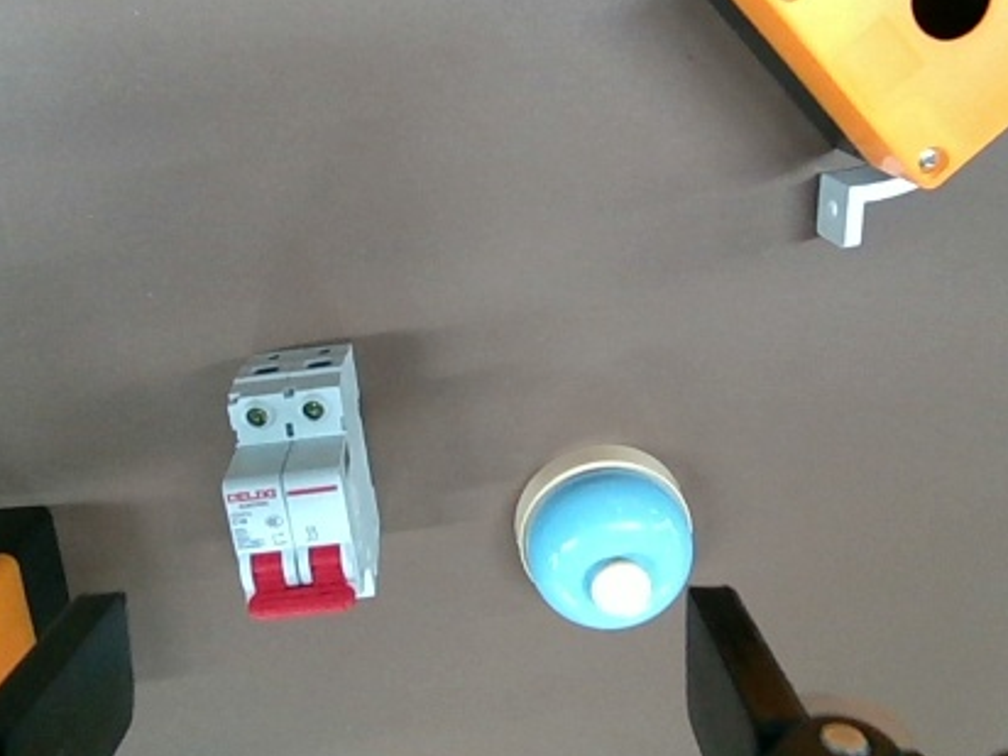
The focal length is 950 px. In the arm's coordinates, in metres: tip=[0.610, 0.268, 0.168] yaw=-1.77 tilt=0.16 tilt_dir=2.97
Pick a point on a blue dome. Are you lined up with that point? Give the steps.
Blue dome: at (605, 534)
Going straight down, the gripper lands at: (431, 299)
Offset right in the image ≈ 0.058 m
Offset up in the image ≈ -0.074 m
Image right, in the arm's axes = (cos(yaw), sin(yaw)) = (cos(-1.77), sin(-1.77)) = (-0.198, -0.980)
Image up, in the arm's axes = (-sin(yaw), cos(yaw)) = (0.980, -0.198)
Move = offset right * image right + offset up * image up = 0.058 * (-0.198, -0.980) + (-0.074) * (0.980, -0.198) = (-0.084, -0.042) m
Goal = tip + move = (0.610, 0.268) + (-0.084, -0.042) = (0.526, 0.226) m
Length of the move = sqrt((-0.084)^2 + (-0.042)^2) = 0.094 m
Lined up (within 0.02 m)? 0.094 >= 0.02, so no
